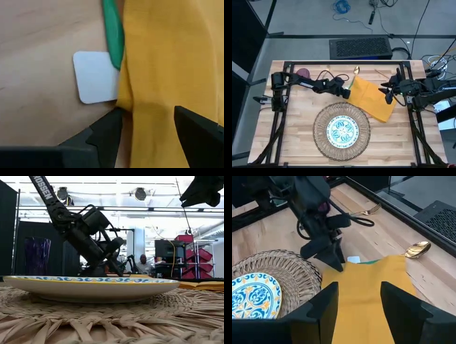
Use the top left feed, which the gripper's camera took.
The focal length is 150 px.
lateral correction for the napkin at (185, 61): right
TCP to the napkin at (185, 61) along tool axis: 1.6 in
